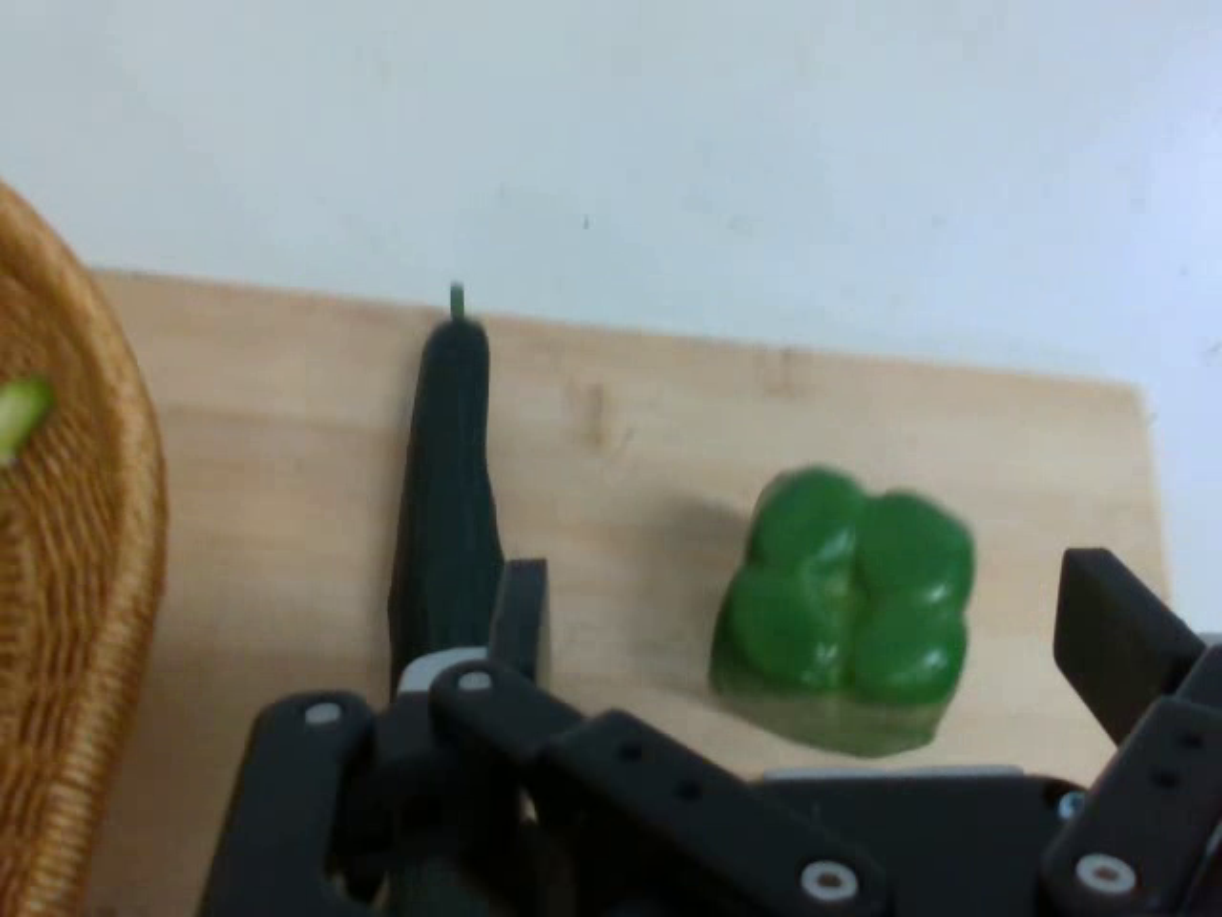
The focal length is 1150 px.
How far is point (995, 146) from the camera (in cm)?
44.9
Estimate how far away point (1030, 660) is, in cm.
35.8
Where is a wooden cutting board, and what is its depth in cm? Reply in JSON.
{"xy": [638, 444], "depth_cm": 36.9}
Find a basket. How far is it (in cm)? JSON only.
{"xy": [83, 495], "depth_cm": 32.1}
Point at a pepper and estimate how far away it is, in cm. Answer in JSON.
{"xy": [842, 629], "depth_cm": 27.4}
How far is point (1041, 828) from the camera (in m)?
0.109
